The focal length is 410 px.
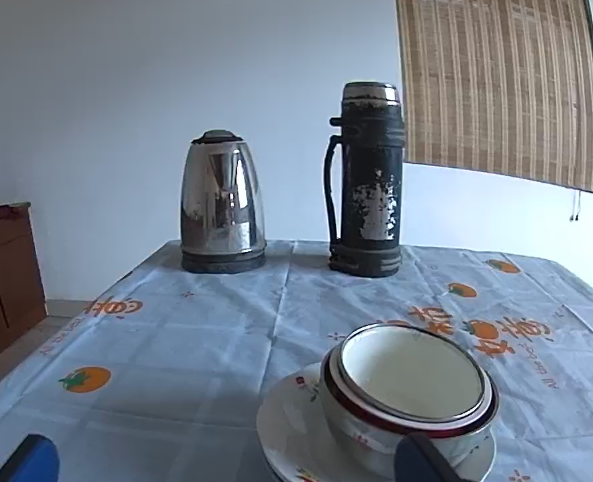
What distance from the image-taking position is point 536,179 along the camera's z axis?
74.37 inches

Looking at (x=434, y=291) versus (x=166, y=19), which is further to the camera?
(x=166, y=19)

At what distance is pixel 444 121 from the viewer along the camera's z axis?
190.0 cm

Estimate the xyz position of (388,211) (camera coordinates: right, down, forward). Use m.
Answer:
(0.156, -0.053, 0.683)

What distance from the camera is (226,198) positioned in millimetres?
698

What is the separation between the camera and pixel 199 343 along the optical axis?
17.99 inches

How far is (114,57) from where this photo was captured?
1908 mm

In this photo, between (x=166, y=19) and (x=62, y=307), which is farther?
(x=62, y=307)

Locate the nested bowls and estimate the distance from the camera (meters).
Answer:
(413, 393), 0.280 meters

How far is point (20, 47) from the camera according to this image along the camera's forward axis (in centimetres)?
190.2

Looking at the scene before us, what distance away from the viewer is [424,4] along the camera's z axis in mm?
1756

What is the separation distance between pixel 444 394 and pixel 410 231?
1.825m

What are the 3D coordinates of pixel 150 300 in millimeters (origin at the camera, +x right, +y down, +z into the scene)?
(-221, 87, 584)

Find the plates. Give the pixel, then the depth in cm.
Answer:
(290,433), 26.7 cm

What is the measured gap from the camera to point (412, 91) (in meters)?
1.881

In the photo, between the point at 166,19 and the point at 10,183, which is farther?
the point at 10,183

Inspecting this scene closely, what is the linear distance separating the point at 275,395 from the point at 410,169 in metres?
1.828

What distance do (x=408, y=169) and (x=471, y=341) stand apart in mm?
1593

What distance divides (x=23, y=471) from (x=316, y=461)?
0.220 meters
